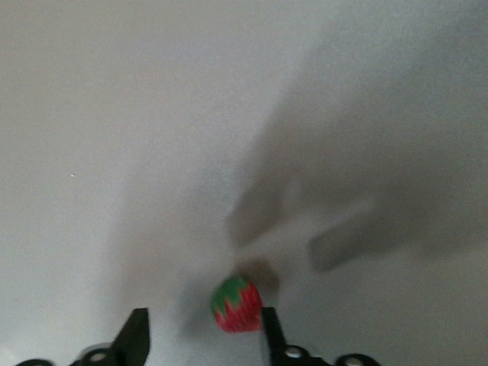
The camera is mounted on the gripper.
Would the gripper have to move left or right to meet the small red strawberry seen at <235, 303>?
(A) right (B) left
(A)
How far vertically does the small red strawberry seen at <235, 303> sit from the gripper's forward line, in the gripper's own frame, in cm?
Up 0.5 centimeters
